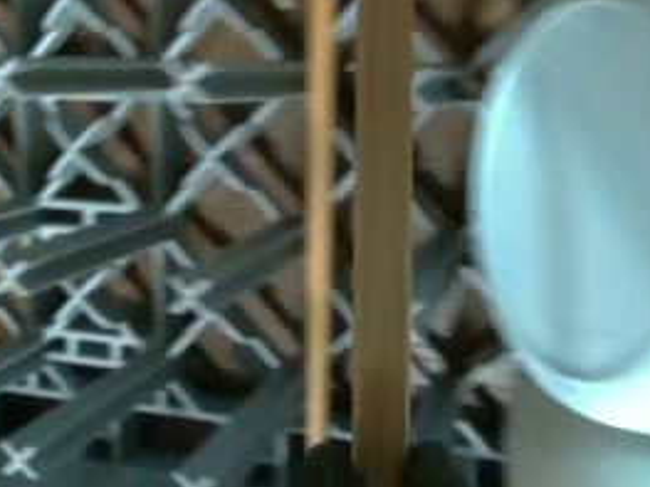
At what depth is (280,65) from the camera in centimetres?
25.4

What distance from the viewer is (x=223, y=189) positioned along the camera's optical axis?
287 mm

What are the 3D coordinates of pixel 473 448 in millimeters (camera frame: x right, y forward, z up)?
(50, 268, -68)

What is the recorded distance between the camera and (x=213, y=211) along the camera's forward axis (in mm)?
291

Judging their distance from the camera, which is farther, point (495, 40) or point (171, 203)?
point (171, 203)

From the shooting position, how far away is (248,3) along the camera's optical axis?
0.267m

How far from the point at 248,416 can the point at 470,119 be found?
115 millimetres

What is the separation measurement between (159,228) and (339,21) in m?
0.094

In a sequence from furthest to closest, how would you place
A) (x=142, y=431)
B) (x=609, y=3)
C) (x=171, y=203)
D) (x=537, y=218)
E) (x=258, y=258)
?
1. (x=142, y=431)
2. (x=171, y=203)
3. (x=258, y=258)
4. (x=537, y=218)
5. (x=609, y=3)

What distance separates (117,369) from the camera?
0.281 metres

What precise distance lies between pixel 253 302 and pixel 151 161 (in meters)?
0.063

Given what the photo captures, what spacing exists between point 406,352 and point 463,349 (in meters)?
0.182

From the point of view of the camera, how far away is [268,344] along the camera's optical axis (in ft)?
0.947

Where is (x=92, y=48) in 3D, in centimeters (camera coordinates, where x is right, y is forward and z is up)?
(-8.3, 28.9, 7.0)

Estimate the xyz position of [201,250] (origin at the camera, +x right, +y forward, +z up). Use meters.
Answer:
(-0.044, 0.296, -0.002)

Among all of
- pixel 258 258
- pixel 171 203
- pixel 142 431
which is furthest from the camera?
pixel 142 431

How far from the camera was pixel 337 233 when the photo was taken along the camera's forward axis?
0.884 feet

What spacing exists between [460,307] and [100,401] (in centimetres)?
12.0

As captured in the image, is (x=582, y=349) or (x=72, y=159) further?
(x=72, y=159)

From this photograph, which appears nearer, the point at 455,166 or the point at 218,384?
the point at 455,166

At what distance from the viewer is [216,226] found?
0.293 m

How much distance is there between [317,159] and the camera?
0.257 metres

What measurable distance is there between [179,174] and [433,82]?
0.320ft
